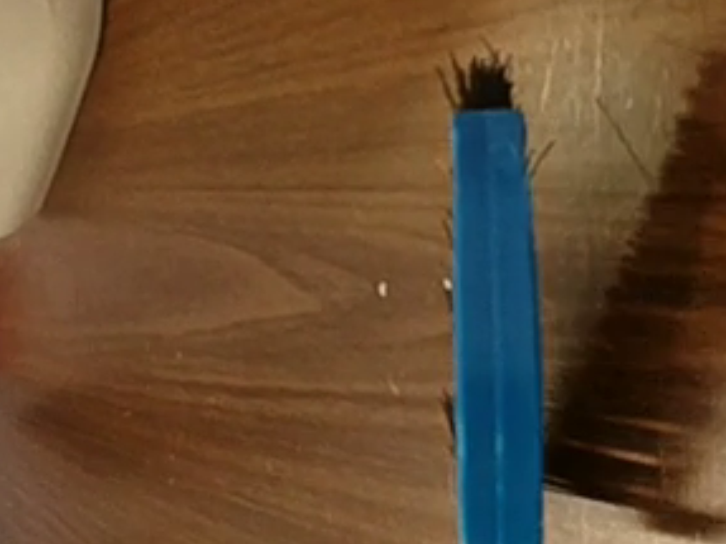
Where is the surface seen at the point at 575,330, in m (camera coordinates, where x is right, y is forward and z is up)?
(0.042, 0.164, -0.011)

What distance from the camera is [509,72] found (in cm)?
16.5

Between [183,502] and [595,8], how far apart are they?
0.248 meters

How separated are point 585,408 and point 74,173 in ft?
0.831

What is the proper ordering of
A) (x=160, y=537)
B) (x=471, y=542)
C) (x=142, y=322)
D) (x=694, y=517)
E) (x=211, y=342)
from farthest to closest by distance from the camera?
(x=160, y=537), (x=142, y=322), (x=211, y=342), (x=694, y=517), (x=471, y=542)

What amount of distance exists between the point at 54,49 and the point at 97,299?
10.6cm

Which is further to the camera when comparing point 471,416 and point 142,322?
point 142,322

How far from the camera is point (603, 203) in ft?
0.506

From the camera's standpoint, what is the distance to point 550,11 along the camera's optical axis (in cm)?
15.5

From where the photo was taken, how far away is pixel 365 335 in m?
0.214

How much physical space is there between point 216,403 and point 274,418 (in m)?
0.035

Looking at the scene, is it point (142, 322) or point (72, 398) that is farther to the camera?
point (72, 398)

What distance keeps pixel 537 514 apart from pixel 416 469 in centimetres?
13.5

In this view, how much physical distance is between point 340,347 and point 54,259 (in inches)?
8.31

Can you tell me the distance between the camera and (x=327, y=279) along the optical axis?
0.222 meters

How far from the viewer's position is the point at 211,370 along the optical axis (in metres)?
0.281

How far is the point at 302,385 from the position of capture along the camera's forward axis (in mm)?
241

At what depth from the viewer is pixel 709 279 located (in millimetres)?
140

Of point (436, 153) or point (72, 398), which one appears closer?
point (436, 153)

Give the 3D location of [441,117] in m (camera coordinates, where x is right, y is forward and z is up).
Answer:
(0.016, 0.182, 0.033)

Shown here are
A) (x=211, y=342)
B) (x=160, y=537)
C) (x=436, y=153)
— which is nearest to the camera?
(x=436, y=153)

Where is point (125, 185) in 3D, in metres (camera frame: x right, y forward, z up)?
(-0.087, 0.307, 0.032)

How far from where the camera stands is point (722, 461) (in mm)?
143
